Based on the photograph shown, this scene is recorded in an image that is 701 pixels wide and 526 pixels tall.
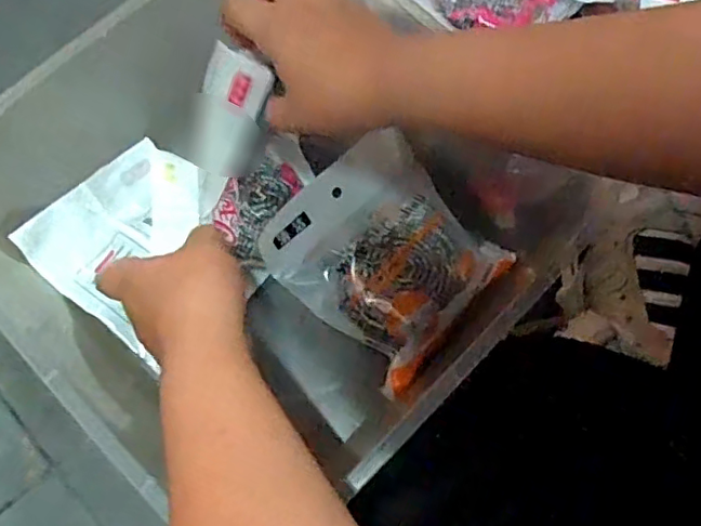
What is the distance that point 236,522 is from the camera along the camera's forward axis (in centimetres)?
21.0

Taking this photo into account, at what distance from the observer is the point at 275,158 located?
51.3 centimetres

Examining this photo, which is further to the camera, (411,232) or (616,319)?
(411,232)

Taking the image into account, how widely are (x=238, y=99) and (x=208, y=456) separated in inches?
9.97

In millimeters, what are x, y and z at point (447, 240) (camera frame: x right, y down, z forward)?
(70, -16, 463)

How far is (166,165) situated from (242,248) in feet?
0.317

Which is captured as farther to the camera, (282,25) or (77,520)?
(77,520)

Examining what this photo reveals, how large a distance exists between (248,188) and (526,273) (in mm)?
212

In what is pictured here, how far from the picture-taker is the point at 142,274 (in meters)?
0.350

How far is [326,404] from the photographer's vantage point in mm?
460

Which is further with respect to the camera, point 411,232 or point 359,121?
point 411,232

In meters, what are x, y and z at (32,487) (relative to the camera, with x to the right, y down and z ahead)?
(-0.221, 0.156, 0.442)

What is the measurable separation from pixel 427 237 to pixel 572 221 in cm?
10.1

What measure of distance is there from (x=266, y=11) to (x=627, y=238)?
27.1 centimetres

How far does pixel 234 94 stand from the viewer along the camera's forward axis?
0.413 metres

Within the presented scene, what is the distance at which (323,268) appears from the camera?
1.489 ft

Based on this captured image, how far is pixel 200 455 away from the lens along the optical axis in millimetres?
238

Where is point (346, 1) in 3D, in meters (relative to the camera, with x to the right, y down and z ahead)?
(-0.002, -0.155, 0.378)

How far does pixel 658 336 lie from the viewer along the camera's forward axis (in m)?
0.392

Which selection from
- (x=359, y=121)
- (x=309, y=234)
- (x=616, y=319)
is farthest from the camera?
(x=309, y=234)

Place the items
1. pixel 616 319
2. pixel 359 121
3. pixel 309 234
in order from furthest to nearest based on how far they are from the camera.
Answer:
1. pixel 309 234
2. pixel 616 319
3. pixel 359 121

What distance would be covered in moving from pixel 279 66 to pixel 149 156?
155 mm

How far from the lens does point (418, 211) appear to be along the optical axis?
47.0 centimetres
